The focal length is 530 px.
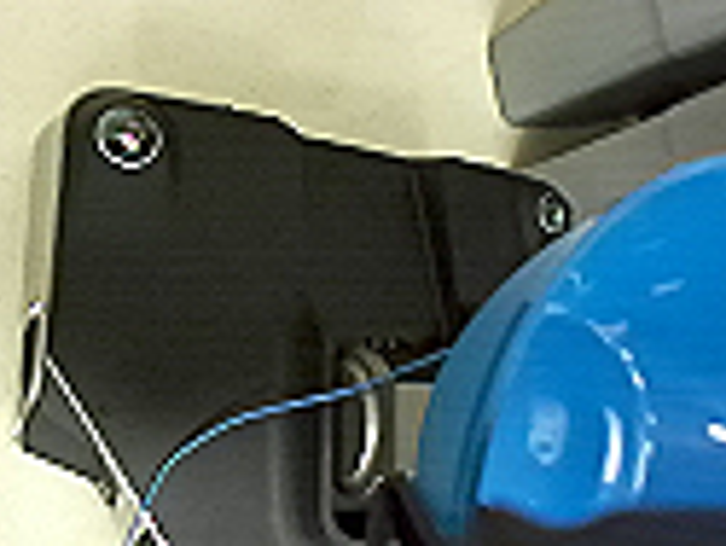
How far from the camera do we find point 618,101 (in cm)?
98.2

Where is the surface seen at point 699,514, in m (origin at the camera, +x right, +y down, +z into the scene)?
(0.098, 0.070, 0.161)

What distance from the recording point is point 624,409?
7.42 inches

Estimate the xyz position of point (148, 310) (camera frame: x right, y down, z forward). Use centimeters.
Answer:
(-18.0, 3.2, 42.7)

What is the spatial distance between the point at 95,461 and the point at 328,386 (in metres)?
0.193

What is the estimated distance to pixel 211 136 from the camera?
1.615 feet

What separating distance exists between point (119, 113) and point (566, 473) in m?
0.431

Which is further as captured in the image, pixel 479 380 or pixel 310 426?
pixel 310 426

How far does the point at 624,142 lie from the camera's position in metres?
0.884

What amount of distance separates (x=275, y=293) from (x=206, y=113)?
0.186 metres

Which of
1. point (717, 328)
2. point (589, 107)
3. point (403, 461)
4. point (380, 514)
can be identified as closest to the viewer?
point (380, 514)

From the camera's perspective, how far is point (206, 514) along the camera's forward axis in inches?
15.99

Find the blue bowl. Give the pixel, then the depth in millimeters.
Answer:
[653,363], 187 millimeters

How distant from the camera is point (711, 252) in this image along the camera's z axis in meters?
0.166

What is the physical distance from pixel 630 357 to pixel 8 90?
2.473ft

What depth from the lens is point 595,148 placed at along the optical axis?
0.920 m

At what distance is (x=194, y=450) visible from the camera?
0.411 m

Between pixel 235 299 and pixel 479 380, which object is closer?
pixel 479 380
